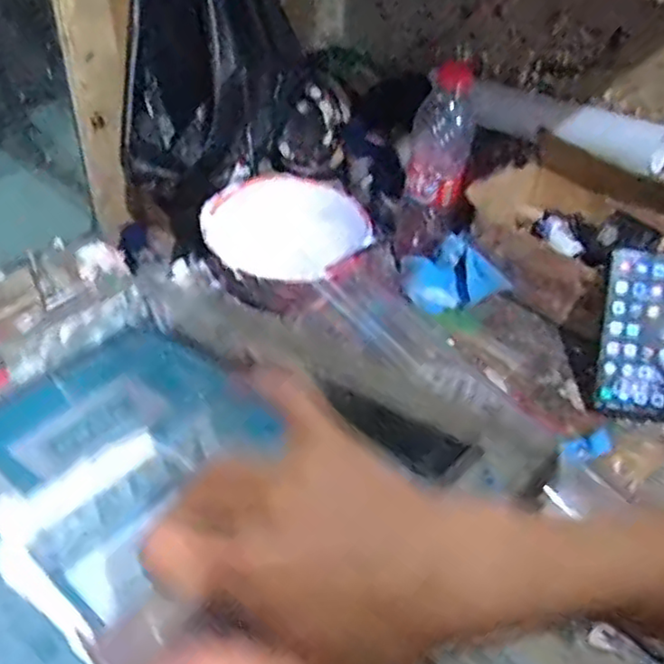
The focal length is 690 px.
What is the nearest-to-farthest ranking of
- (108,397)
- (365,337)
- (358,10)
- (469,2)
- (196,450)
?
(196,450) → (108,397) → (365,337) → (469,2) → (358,10)

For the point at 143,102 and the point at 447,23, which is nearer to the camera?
the point at 143,102

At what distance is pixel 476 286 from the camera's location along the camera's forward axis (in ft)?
2.516

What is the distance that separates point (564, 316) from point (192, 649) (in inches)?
22.76

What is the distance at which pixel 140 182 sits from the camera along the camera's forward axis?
0.744 m

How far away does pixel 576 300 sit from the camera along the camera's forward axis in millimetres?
712

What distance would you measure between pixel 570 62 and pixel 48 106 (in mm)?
609

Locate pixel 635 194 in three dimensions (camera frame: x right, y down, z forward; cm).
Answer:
(33.1, -14.9, 74.9)

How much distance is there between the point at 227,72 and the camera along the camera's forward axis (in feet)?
2.312

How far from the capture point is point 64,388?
1.967ft

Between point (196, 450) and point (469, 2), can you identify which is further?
point (469, 2)

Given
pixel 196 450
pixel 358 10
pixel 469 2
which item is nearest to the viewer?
pixel 196 450

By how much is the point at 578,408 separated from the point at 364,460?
44.6cm

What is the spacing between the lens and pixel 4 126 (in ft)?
2.639

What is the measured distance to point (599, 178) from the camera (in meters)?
0.768

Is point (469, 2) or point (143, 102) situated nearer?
point (143, 102)

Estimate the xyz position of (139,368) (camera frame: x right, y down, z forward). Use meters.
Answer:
(-0.171, 0.033, 0.612)

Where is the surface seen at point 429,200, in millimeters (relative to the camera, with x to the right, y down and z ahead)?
(106, -144, 752)

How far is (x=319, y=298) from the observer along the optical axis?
674 mm

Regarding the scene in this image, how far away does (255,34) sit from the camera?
2.425ft

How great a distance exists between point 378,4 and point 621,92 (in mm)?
373

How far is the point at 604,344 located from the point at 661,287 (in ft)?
0.241

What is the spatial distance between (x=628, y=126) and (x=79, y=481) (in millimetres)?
645
